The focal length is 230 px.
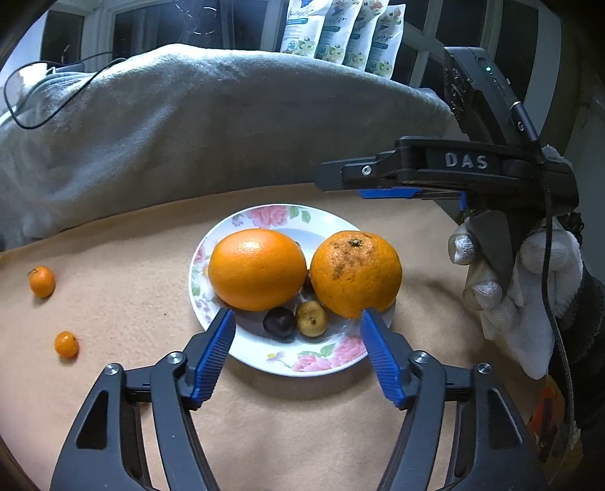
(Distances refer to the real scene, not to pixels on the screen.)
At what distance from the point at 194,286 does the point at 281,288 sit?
0.227 feet

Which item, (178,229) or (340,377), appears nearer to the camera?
(340,377)

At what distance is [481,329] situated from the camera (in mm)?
201

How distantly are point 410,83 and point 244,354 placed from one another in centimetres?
151.9

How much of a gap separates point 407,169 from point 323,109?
20.9cm

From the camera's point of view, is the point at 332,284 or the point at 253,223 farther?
the point at 253,223

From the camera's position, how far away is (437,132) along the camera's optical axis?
0.330 meters

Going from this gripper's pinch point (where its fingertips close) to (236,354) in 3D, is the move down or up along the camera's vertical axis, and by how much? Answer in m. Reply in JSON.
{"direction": "down", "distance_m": 0.032}

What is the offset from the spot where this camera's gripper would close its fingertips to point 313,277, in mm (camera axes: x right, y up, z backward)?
(12, 15, -42)

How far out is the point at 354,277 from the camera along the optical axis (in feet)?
0.497

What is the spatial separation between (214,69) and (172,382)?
24.6cm

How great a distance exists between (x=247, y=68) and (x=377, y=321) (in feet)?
0.809

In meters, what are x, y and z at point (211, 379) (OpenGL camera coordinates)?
(-0.034, -0.050, -0.076)

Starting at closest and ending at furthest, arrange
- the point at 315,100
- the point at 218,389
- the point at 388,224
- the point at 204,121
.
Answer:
the point at 218,389, the point at 204,121, the point at 315,100, the point at 388,224

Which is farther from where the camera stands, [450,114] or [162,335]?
[450,114]

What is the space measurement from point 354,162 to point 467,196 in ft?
0.237

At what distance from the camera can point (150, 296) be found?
0.180m

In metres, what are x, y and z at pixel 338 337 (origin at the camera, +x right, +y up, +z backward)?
(0.032, -0.068, -0.171)

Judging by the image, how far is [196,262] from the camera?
0.598ft

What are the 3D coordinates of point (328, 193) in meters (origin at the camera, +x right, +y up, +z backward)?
(0.042, 0.081, -0.320)

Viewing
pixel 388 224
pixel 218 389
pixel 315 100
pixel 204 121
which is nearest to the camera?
pixel 218 389

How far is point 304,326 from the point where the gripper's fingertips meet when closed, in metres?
0.045

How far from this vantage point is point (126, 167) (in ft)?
0.585

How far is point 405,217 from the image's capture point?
1.072 ft

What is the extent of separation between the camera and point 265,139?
244 millimetres

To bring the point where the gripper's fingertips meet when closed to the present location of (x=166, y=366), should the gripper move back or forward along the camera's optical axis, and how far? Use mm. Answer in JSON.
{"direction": "back", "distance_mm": 64}

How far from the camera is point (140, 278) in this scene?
0.626 feet
